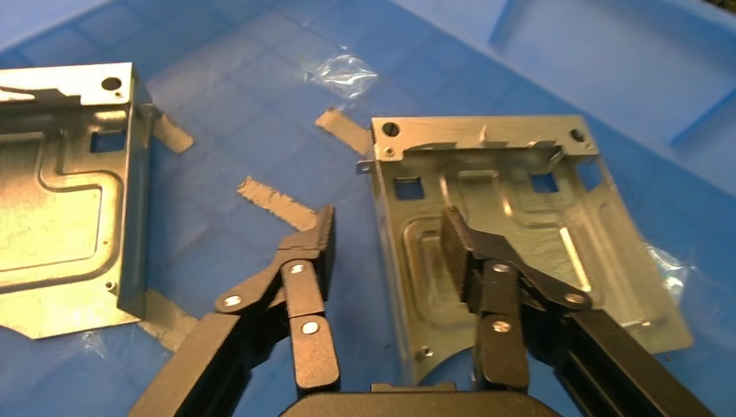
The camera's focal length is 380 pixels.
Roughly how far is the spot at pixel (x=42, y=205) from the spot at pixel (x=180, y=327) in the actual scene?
~8.3 cm
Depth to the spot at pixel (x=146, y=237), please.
~16.3 cm
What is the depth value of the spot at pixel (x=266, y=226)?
~17.3 cm
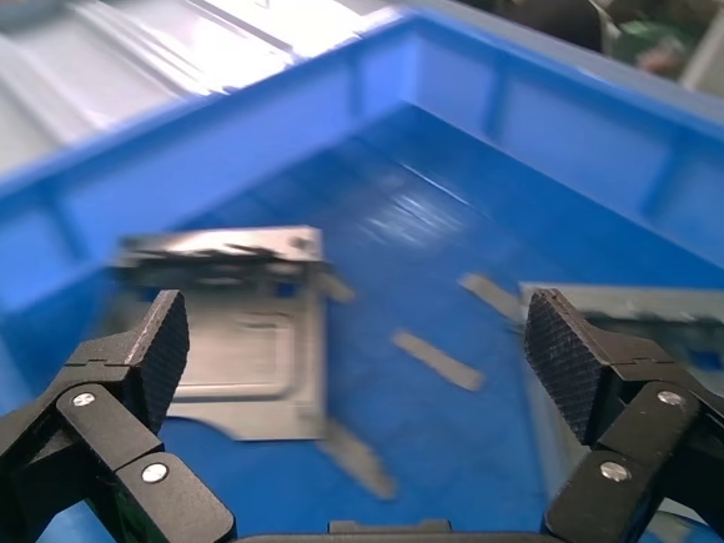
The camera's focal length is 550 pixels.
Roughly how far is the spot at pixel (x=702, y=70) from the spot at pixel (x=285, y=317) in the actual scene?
~192.7 cm
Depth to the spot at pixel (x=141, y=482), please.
~7.8 cm
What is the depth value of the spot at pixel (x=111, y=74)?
~50.7 cm
